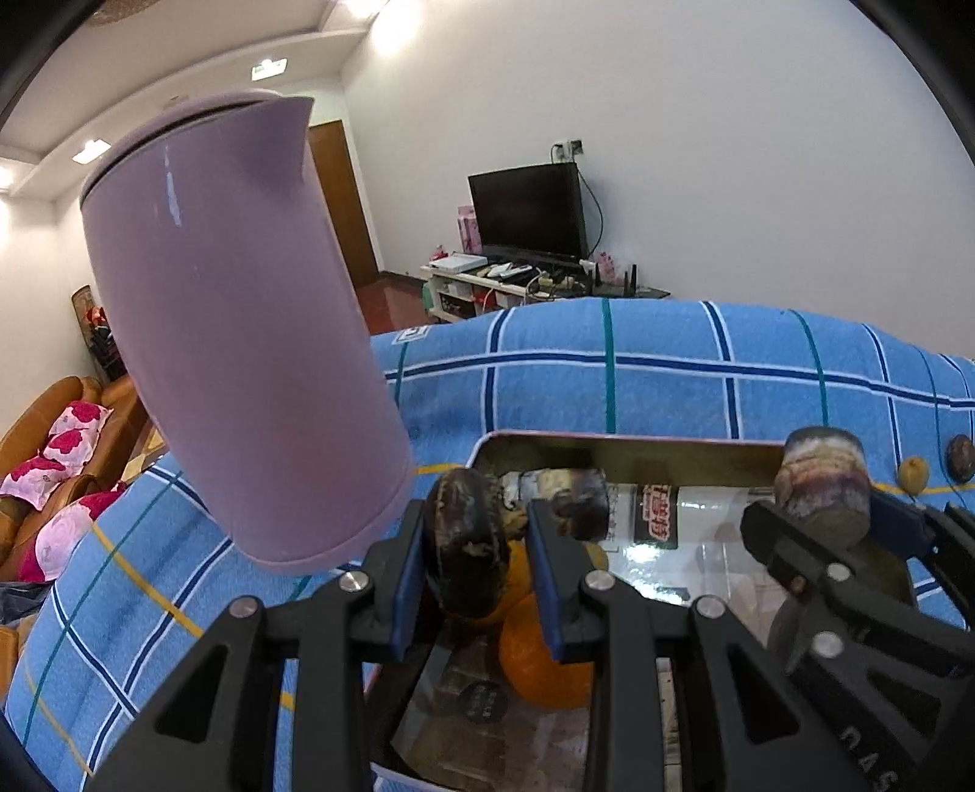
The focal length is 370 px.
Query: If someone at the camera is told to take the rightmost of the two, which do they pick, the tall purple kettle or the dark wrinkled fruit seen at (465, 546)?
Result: the dark wrinkled fruit
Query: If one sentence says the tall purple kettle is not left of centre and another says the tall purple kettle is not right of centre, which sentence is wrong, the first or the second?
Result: the first
